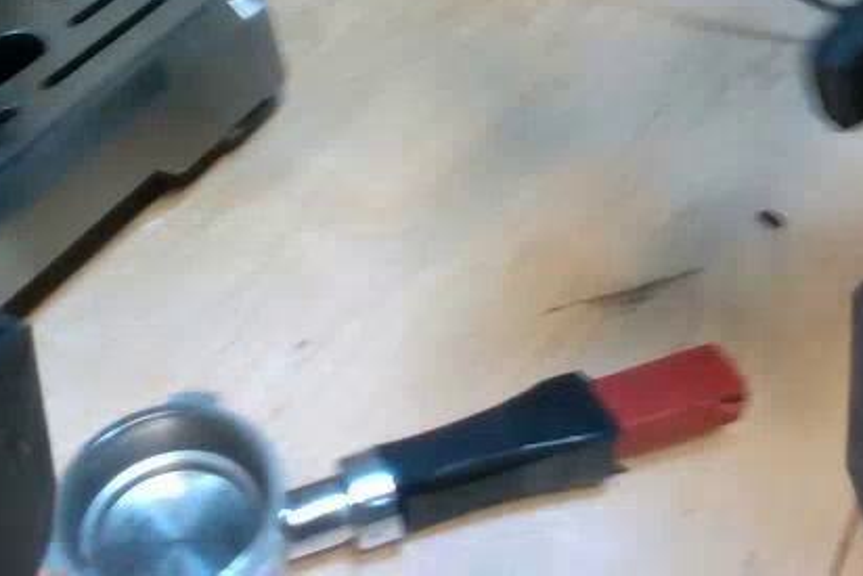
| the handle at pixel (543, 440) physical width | 2.6 cm |
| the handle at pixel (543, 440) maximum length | 6.6 cm |
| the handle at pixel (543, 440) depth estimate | 36.3 cm |
